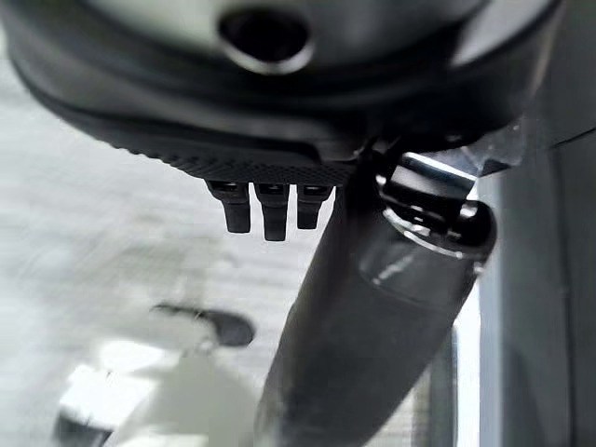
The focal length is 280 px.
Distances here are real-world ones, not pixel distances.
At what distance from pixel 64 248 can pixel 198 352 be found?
421 mm

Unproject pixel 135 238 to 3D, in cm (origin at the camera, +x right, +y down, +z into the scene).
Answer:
(-33.6, 0.9, 54.0)

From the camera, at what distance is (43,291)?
0.486 meters

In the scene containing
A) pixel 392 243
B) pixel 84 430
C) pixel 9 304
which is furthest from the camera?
pixel 9 304

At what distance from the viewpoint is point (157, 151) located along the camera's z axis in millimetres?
67

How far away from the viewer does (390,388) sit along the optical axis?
0.288ft

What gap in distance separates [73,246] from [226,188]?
1.800ft

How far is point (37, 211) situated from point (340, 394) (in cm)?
64.2

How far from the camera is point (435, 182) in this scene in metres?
0.072

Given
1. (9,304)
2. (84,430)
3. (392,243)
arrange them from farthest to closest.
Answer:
(9,304), (84,430), (392,243)

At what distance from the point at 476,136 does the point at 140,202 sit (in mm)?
611

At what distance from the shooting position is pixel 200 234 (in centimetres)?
57.9

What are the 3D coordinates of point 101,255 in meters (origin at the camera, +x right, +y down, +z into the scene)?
(-0.385, 0.039, 0.519)

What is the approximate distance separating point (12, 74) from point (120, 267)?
40.2 cm

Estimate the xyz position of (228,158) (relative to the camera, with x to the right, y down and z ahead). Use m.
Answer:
(-0.021, -0.019, 0.071)

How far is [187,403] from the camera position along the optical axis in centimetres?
21.1

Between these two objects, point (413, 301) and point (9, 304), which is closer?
point (413, 301)

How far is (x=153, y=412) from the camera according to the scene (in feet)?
0.658

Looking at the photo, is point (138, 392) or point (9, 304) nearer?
point (138, 392)

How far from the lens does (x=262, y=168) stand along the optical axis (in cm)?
8.0

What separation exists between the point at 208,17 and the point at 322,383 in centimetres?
10.0

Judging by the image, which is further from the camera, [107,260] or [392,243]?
[107,260]

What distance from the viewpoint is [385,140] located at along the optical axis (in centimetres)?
6.5
